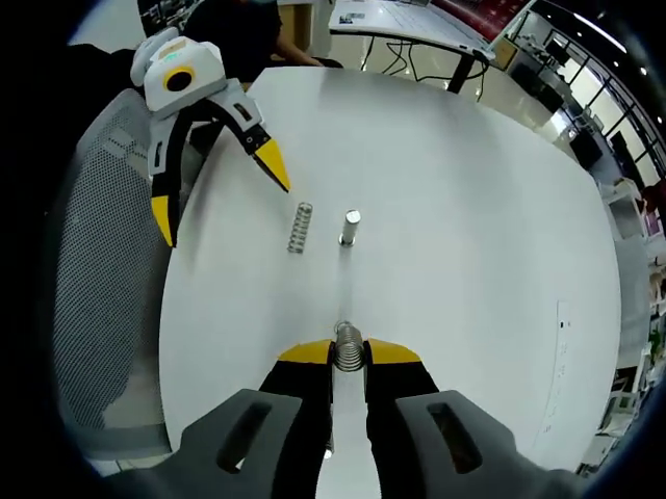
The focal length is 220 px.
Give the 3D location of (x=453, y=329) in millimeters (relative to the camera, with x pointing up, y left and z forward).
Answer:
(-88, -119, 201)

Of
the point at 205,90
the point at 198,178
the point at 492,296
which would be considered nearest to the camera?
the point at 205,90

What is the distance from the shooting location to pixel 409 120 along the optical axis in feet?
0.986

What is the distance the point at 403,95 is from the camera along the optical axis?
0.327 m

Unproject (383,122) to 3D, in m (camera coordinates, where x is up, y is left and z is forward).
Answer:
(0.188, -0.064, 0.292)

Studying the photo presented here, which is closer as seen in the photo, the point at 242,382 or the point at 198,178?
the point at 242,382

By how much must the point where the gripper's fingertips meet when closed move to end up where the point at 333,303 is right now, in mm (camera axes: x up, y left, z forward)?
(8, 11, 78)

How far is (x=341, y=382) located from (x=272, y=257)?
140 millimetres

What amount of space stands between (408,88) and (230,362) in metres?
0.515

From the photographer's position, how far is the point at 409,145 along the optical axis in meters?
0.280

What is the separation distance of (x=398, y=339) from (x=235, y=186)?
0.248 meters

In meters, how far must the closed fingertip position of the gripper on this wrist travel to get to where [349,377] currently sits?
0.082

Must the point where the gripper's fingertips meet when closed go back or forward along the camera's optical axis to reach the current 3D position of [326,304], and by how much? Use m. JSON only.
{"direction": "forward", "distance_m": 0.077}

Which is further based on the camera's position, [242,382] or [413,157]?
[413,157]

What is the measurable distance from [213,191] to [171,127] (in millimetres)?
111

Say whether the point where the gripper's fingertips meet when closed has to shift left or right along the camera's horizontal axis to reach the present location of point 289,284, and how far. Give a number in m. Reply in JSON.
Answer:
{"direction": "left", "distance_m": 0.053}

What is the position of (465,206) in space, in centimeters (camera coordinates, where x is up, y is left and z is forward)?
(5.3, -16.3, 25.3)

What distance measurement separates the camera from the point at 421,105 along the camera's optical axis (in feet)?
1.055

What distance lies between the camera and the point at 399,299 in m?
0.208

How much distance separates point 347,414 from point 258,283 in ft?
0.514

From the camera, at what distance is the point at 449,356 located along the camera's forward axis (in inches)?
7.51

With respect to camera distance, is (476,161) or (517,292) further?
(476,161)

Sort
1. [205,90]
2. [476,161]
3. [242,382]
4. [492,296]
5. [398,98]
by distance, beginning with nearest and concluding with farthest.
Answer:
1. [205,90]
2. [242,382]
3. [492,296]
4. [476,161]
5. [398,98]

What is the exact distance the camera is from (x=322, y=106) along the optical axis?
0.296m

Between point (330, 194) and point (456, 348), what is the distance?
0.721 feet

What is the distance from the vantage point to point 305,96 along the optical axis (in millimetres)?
304

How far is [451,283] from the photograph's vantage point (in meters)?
0.218
